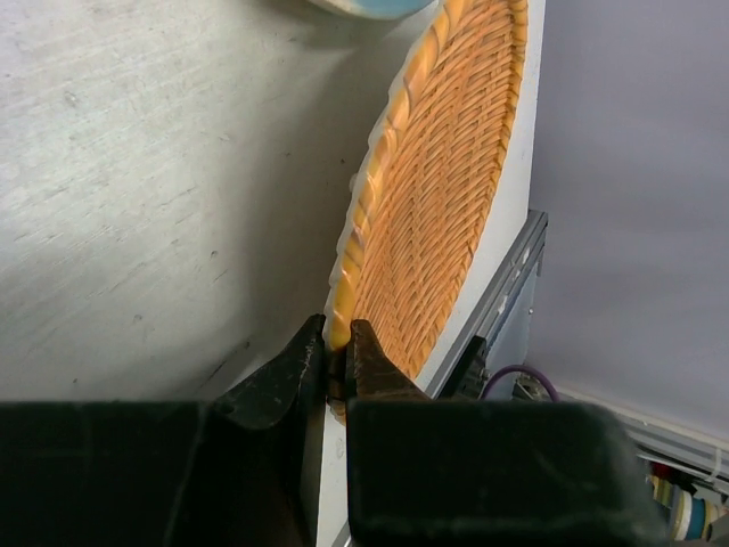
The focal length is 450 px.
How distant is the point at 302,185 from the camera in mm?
147

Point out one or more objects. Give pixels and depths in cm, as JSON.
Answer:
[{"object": "loose woven plate", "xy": [439, 194], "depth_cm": 20.2}]

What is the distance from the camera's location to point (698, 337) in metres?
0.497

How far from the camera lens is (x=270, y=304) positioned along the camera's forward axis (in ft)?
0.487

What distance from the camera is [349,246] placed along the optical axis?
109 millimetres

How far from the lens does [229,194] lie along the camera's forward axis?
122 mm

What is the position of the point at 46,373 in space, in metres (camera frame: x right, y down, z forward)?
(-0.065, 0.020, 0.093)

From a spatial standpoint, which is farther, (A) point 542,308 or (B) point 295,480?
(A) point 542,308

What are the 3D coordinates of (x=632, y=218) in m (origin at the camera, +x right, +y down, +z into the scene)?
(0.278, -0.060, 0.445)

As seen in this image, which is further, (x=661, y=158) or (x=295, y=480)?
(x=661, y=158)

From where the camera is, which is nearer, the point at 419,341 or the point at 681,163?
the point at 419,341

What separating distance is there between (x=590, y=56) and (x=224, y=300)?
39.0 cm

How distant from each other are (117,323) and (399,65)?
5.58 inches

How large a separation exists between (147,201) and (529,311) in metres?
0.544

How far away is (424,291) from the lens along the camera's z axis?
0.736 feet

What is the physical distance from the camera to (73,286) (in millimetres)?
94

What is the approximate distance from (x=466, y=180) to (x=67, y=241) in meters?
0.182

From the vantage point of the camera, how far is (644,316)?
0.512 metres
